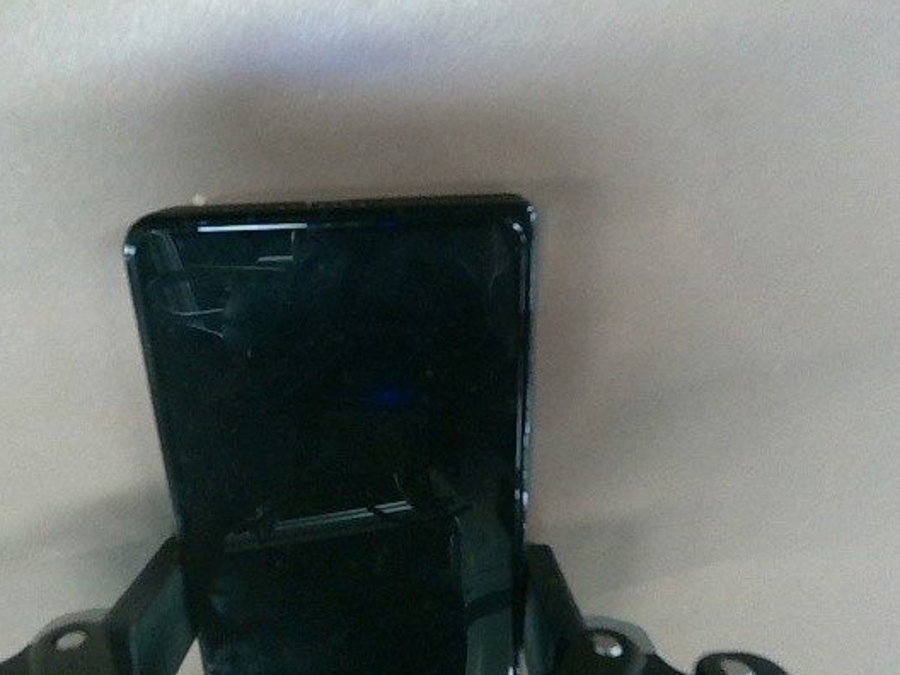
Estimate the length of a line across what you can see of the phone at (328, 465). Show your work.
Real size ≈ 6.7 cm
Endpoints: (166, 465), (525, 465)
Size in pixels = 525 - 166 = 359 px
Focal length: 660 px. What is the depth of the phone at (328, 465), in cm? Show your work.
Distance = focal length * real size / size in pixels = 660 * 6.7 / 359 = 12.3 cm
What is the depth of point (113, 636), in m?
0.115
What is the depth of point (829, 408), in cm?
13.9
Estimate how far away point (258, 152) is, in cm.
11.7
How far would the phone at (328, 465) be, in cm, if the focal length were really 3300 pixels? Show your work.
Distance = focal length * real size / size in pixels = 3300 * 6.7 / 359 = 61.6 cm
